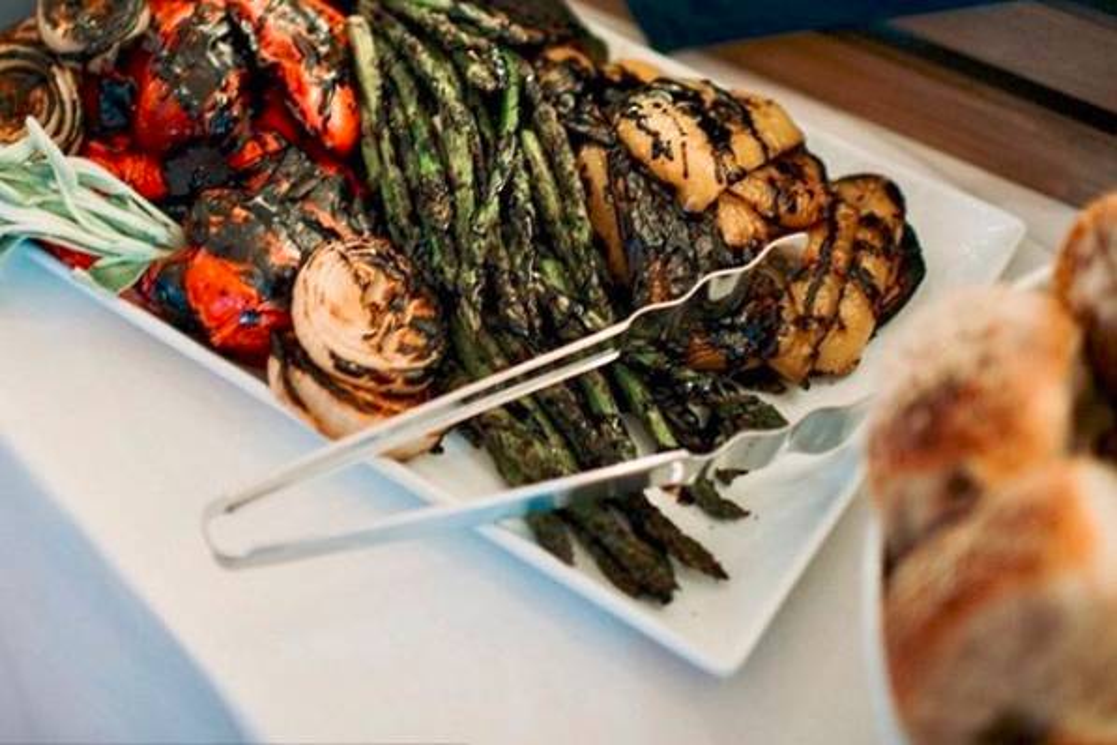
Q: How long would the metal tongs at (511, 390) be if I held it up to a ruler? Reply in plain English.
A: around 0.213 meters
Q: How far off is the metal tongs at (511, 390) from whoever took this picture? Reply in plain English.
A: Roughly 0.601 meters from the viewpoint.
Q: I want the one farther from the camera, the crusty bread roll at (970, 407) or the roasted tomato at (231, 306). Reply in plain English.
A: The roasted tomato lies farther out.
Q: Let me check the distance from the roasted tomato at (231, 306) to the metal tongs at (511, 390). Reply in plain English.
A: Somewhere around 0.112 meters.
